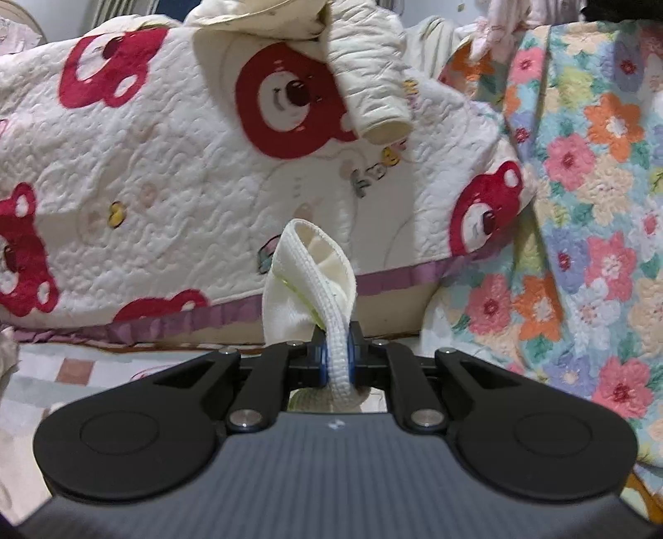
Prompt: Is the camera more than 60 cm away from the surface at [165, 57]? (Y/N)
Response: N

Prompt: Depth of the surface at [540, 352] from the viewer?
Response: 59.1 cm

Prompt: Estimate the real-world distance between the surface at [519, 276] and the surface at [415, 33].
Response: 121.3 cm

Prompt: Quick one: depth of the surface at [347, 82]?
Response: 39.6 cm

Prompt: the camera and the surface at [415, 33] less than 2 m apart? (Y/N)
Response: Y

